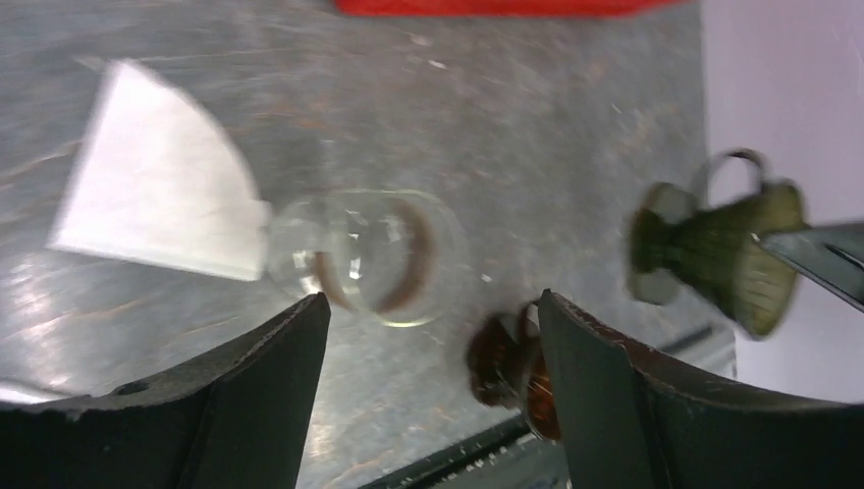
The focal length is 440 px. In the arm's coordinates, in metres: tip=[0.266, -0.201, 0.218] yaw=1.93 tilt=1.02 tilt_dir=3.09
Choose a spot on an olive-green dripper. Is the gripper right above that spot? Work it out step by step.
Olive-green dripper: pixel (694, 247)
Going straight down, the gripper lands at: (279, 275)
Gap right in the image ≈ 0.212 m
Gap up in the image ≈ 0.021 m
Image right, in the arm's axes = (cos(yaw), sin(yaw)) = (cos(1.93), sin(1.93)) = (-0.352, 0.936)
Image up, in the arm's axes = (-sin(yaw), cos(yaw)) = (-0.936, -0.352)
Move = gap right × image right + gap up × image up = 0.212 × (-0.352, 0.936) + 0.021 × (-0.936, -0.352) = (-0.094, 0.191) m
Target = tip + move = (0.266, -0.201) + (-0.094, 0.191) = (0.172, -0.010) m
Distance to move = √((-0.094)² + 0.191²) = 0.213 m
Lined up (within 0.02 m)? 0.213 ≥ 0.02, so no
